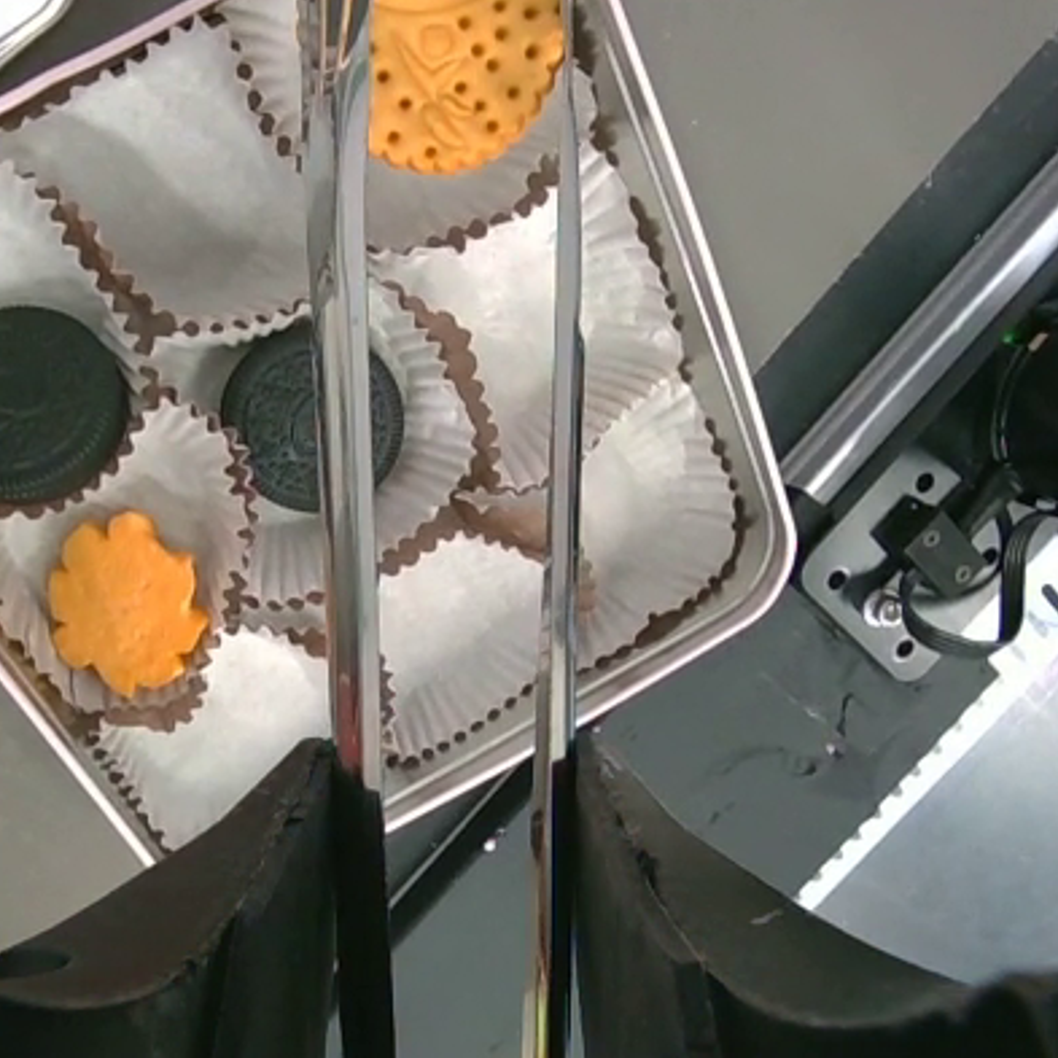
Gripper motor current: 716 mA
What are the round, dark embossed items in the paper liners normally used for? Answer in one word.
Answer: Eating
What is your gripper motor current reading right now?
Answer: 716 mA
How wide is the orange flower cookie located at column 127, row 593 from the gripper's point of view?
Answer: 1.5 inches
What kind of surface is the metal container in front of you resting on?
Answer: It is resting on a plain grey surface.
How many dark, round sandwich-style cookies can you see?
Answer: Two dark cookies
